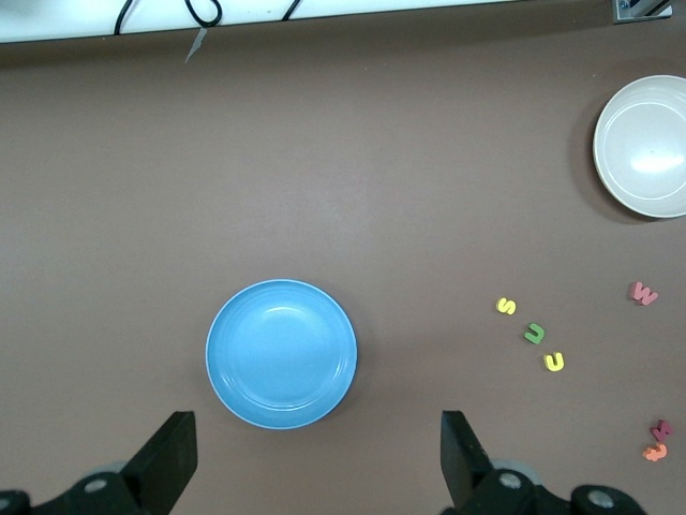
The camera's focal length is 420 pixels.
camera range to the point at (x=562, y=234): 59 centimeters
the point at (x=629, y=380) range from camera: 59 centimeters
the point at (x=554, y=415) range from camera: 58 centimeters
